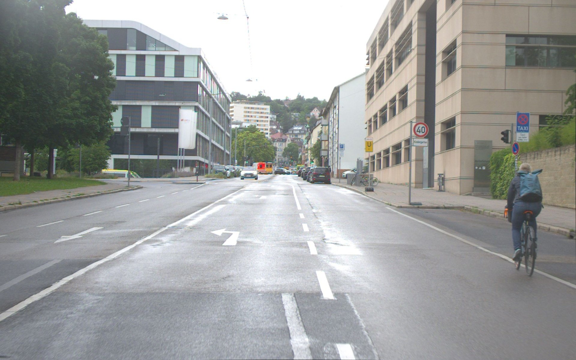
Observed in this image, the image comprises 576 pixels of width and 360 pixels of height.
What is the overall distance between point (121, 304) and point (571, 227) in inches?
673

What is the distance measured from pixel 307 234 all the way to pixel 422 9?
2236 inches

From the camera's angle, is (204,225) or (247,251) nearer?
(247,251)

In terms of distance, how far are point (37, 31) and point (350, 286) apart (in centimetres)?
5471

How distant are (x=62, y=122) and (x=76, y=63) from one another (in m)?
7.94

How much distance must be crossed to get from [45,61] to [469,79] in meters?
28.1

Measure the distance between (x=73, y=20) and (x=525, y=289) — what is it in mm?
63849

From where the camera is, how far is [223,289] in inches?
486

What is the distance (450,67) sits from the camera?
2406 inches

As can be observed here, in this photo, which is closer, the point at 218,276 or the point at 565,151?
the point at 218,276

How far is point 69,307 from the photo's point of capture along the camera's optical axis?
10901 millimetres

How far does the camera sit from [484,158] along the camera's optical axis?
53388 mm

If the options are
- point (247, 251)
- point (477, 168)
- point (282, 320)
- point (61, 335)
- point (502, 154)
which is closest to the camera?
point (61, 335)

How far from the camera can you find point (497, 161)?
5339cm

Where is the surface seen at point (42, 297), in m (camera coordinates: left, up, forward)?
(2.73, -1.35, 11.53)

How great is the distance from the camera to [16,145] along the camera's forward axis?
3132 inches

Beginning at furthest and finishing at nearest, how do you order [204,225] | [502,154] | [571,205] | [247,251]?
[502,154]
[571,205]
[204,225]
[247,251]

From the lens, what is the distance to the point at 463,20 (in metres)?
56.7

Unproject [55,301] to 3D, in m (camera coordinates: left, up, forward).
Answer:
(2.54, -1.37, 11.34)

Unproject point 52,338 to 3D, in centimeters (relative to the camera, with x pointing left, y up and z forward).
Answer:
(203, -140, 892)

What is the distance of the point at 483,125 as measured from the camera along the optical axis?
5383 centimetres

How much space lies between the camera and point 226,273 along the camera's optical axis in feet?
46.2

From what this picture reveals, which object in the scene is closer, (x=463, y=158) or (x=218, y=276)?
(x=218, y=276)
